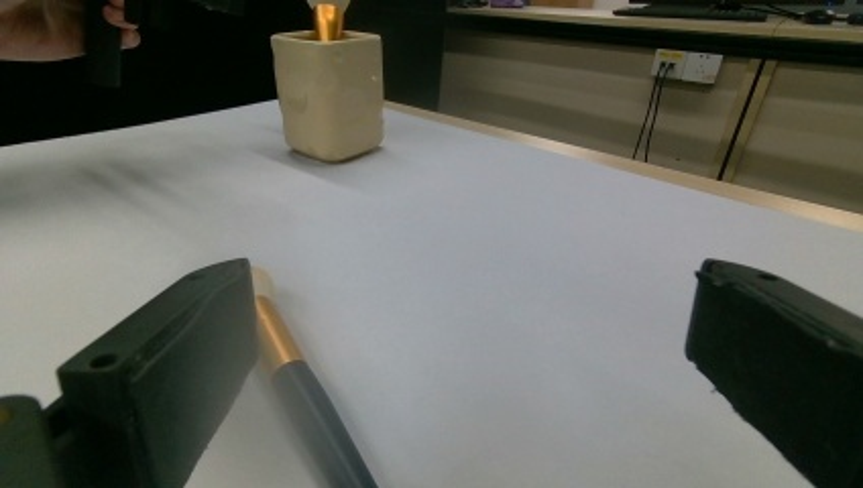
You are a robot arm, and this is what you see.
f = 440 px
Taking depth into account, the dark handle at x=312, y=415 and the cream square cup at x=328, y=72 are 302 millimetres apart.
The z-distance from the camera to the dark handle at x=312, y=415 is 167 millimetres.
Looking through the camera, the cream square cup is about 377 millimetres away.
